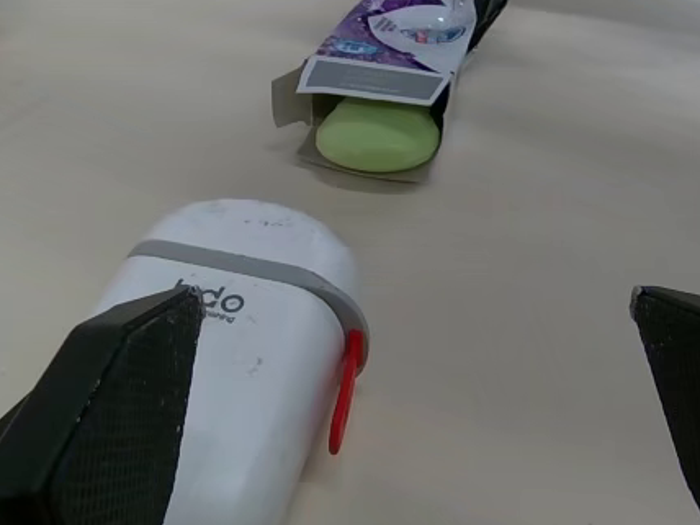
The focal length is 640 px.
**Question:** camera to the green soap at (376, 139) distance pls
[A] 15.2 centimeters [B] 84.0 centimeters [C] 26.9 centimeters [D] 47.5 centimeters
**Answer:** C

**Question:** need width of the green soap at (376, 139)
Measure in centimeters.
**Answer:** 3.0 centimeters

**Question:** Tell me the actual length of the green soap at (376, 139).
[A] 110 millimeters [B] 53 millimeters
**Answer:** B

